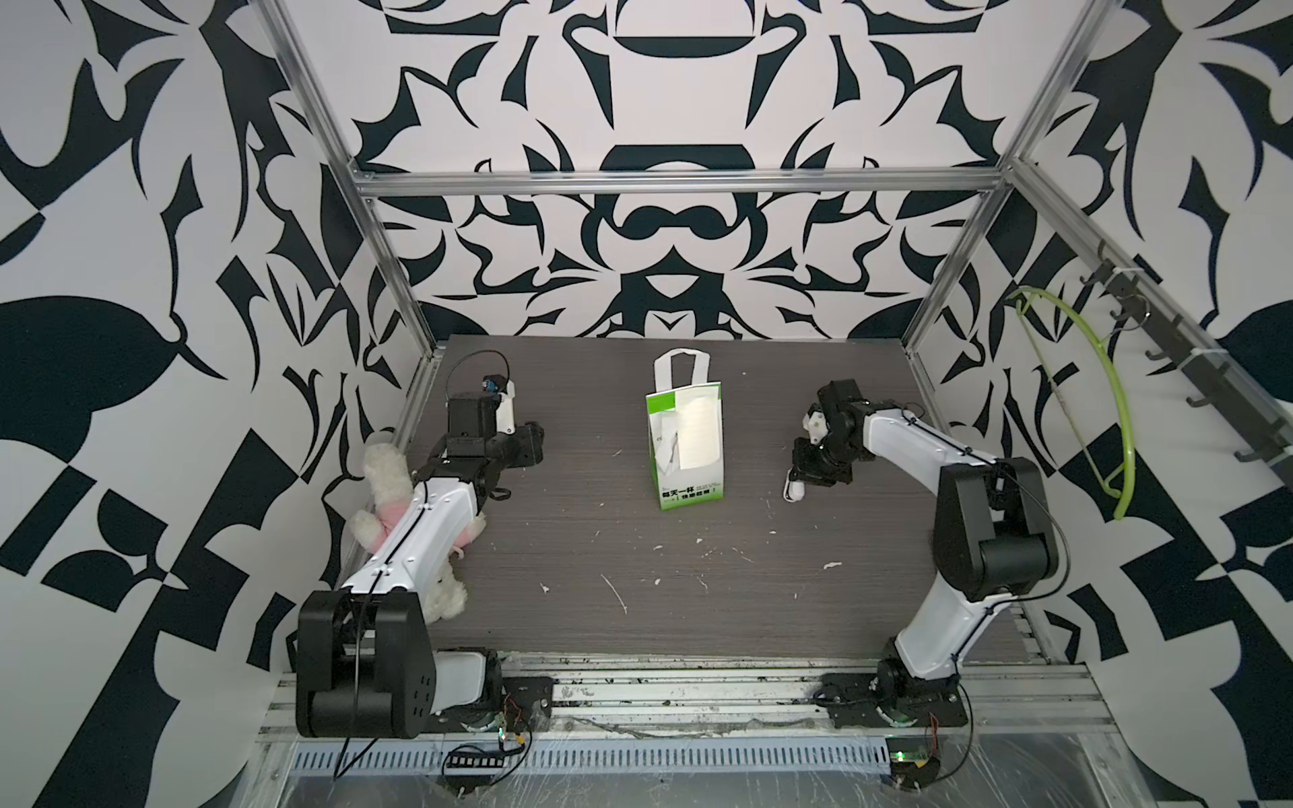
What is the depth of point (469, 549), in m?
0.900
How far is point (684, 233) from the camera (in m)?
1.053
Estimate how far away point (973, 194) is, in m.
0.987
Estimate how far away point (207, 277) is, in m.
0.665
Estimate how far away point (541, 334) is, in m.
1.240
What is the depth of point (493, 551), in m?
0.911
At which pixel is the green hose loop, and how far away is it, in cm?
(1019, 291), 90.9 cm
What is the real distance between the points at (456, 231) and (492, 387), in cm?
44.2
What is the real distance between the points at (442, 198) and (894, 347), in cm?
107.2
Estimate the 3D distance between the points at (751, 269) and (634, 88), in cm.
44.0
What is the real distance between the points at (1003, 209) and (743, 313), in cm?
53.6
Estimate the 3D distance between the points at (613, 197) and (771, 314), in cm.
46.8
